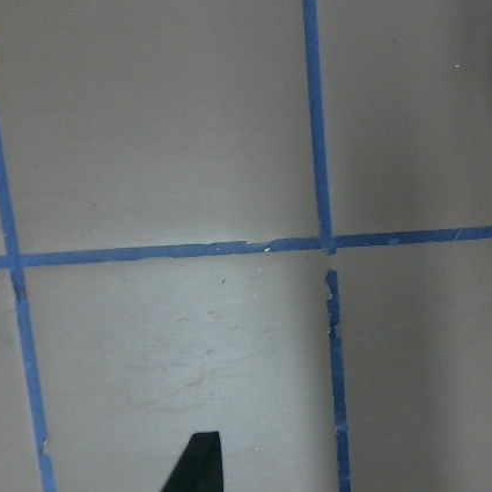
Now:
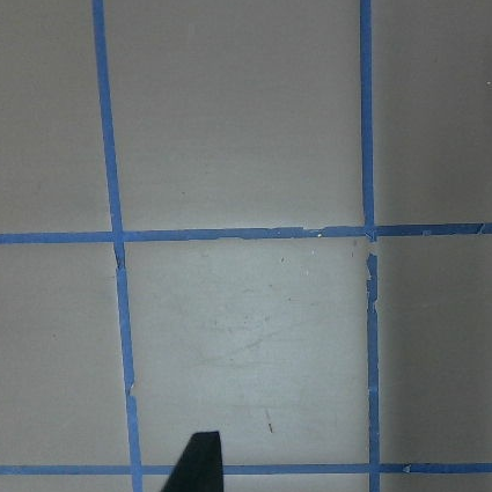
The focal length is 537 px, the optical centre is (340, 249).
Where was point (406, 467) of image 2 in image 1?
out of view
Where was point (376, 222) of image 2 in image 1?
[334, 232]
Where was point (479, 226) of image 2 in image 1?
[454, 232]
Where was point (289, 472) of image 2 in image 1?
out of view
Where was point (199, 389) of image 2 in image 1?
[129, 441]
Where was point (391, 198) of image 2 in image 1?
[352, 203]
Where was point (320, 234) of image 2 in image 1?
[267, 248]
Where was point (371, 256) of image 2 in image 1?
[330, 272]
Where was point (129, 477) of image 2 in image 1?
out of view
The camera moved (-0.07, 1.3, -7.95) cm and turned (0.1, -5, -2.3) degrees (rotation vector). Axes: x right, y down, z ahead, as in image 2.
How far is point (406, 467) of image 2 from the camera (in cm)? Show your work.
Match in image 1: out of view, so can't triangulate
Depth by eye ≈ 53.7 cm
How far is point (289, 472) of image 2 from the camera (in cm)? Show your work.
Match in image 1: out of view, so can't triangulate
Depth by eye ≈ 54.0 cm
